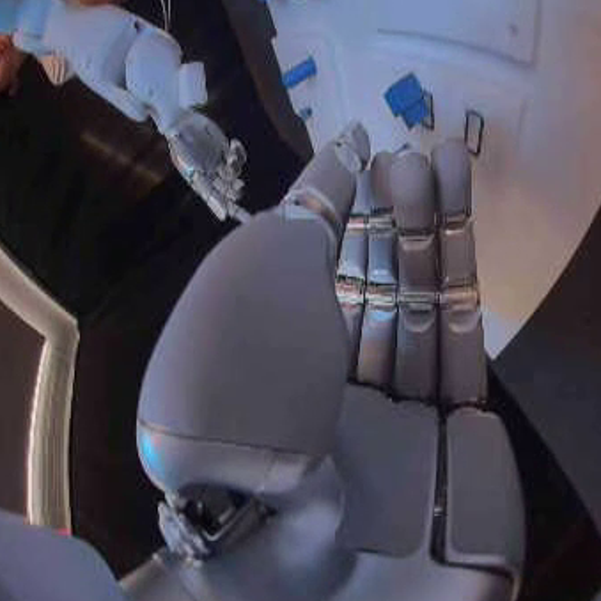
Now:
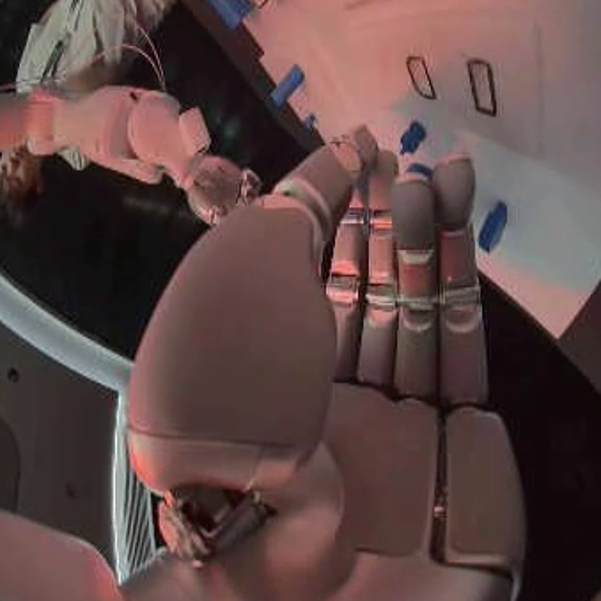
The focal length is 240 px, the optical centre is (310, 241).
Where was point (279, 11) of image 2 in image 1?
[310, 5]
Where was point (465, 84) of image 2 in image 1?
[460, 125]
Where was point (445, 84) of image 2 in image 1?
[444, 120]
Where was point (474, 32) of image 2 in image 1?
[477, 92]
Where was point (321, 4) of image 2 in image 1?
[356, 17]
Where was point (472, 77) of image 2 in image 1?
[467, 122]
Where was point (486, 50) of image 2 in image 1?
[483, 108]
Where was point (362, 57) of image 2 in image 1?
[377, 75]
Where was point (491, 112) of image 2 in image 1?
[475, 153]
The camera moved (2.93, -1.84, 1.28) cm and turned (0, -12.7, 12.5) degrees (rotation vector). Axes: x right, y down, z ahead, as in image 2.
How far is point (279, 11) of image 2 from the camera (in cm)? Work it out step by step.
In image 1: (310, 5)
Lens distortion: too large to triangulate
Depth by eye ≈ 17.5 cm
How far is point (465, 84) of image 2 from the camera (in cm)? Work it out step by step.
In image 1: (460, 125)
Lens distortion: too large to triangulate
Depth by eye ≈ 8.9 cm
